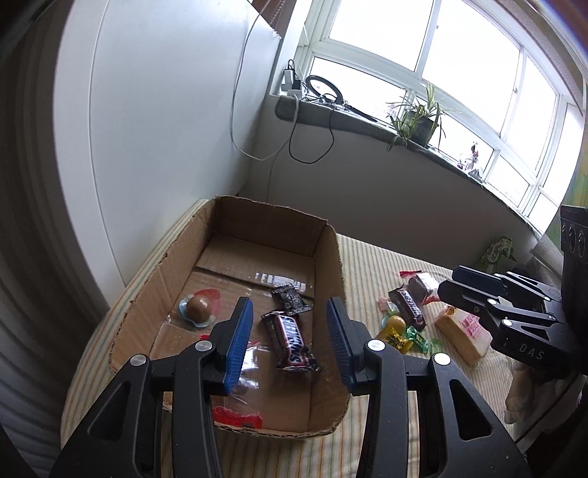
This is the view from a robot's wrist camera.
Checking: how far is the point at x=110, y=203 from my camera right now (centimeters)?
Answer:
16.4
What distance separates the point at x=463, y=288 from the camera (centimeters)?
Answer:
14.3
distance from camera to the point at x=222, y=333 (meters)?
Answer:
0.085
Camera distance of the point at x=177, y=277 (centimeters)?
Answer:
21.5
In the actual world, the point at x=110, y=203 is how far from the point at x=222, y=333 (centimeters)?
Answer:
18.2
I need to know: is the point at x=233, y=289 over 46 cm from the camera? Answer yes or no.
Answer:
No.
